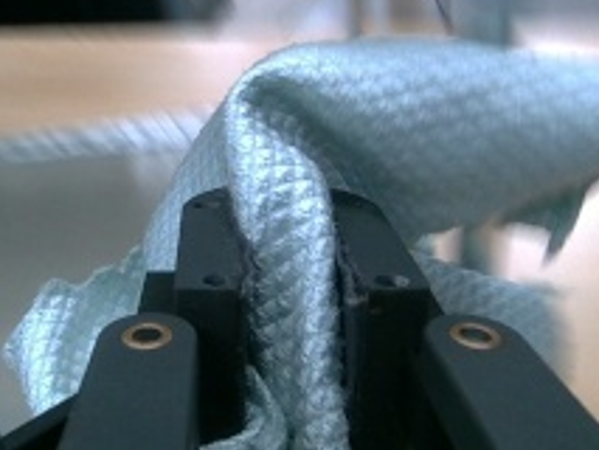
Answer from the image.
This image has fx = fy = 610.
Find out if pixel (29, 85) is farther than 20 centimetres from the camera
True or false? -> true
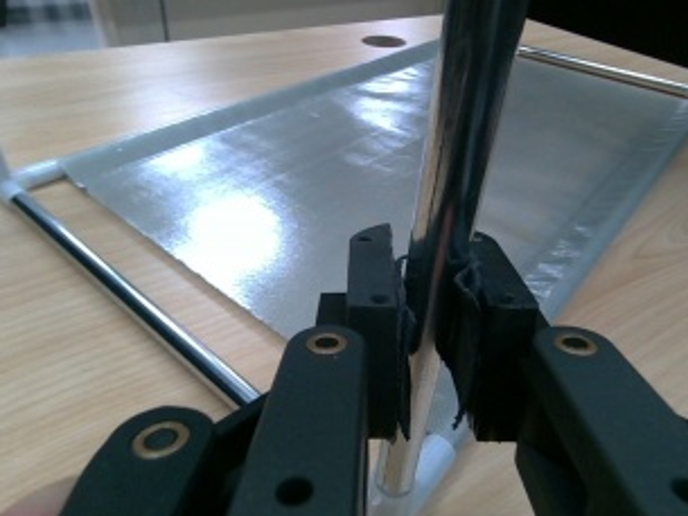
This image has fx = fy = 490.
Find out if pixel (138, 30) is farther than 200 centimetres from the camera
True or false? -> false
